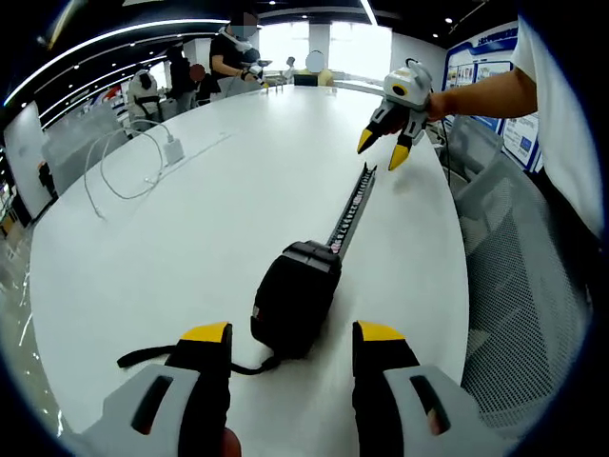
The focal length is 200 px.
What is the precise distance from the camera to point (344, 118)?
0.673m

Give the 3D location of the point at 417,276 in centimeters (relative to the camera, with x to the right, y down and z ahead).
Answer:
(14.4, 5.5, 21.4)

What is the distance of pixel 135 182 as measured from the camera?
0.355 m

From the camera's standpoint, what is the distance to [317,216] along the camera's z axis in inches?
11.07

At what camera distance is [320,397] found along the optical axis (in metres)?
0.129

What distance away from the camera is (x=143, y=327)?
0.155m

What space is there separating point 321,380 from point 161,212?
331 mm

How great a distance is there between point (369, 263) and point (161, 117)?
295.0 cm

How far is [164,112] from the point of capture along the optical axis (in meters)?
1.914

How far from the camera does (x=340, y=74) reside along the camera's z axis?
3991 mm

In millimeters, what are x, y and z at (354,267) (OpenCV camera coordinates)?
(63, 40, 225)

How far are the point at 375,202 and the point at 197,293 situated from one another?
286 millimetres

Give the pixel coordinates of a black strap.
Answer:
[143, 357]

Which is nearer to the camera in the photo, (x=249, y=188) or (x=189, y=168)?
(x=249, y=188)

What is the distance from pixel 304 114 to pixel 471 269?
28.85 inches

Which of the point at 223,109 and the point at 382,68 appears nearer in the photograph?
the point at 223,109

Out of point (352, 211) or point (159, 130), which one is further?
point (159, 130)

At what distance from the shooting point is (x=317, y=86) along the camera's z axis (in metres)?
1.648
